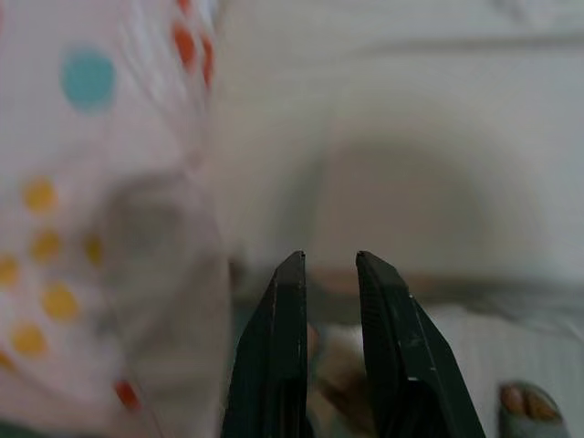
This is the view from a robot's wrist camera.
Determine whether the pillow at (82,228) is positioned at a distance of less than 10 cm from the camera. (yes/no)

no

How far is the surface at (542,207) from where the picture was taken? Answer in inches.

about 12.3 in

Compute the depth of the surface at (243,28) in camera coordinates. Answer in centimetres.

about 33.9 cm

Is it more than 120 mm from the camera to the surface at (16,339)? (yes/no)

yes

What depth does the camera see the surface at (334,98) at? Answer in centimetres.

about 32.7 cm

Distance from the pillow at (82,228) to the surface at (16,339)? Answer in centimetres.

about 5.7 cm

